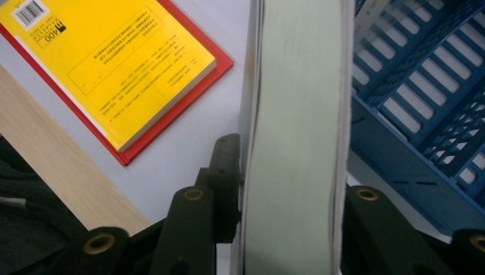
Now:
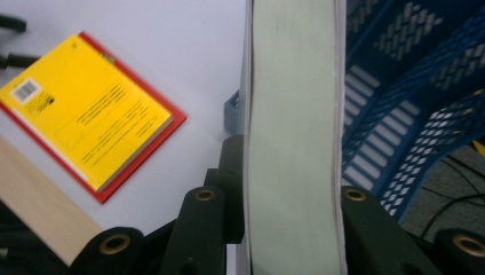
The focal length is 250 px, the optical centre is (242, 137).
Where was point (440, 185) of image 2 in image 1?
out of view
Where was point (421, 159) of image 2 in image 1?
out of view
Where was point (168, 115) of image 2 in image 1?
[210, 59]
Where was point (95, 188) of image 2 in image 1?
[117, 146]
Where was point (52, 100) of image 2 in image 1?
[63, 27]
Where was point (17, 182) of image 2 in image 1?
[29, 129]
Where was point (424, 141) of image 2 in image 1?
out of view
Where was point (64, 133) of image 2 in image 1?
[79, 73]
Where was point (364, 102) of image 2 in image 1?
[480, 62]
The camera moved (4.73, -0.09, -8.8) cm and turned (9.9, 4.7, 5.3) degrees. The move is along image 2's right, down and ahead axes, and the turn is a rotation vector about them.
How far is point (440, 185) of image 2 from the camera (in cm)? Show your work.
In image 1: out of view, so can't triangulate
Depth by eye ~ 105.8 cm
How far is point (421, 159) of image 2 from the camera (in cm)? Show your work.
In image 1: out of view, so can't triangulate
Depth by eye ~ 33.6 cm
